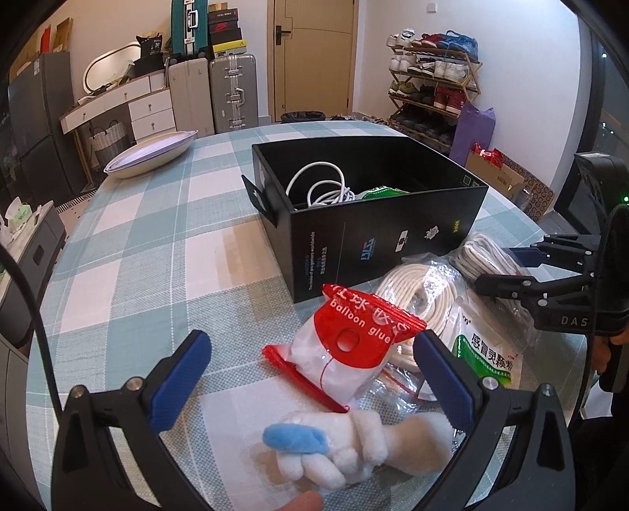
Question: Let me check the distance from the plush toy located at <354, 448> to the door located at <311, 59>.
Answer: 265.3 centimeters

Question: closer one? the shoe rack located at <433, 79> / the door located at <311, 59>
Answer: the shoe rack

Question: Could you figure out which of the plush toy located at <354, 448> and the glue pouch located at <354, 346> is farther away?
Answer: the glue pouch

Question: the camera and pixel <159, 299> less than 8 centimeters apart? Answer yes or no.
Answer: no

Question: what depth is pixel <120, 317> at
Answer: 14.3 centimeters

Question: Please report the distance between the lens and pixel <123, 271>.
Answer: 17.6 centimeters

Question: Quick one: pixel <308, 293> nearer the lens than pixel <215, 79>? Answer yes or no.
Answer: yes

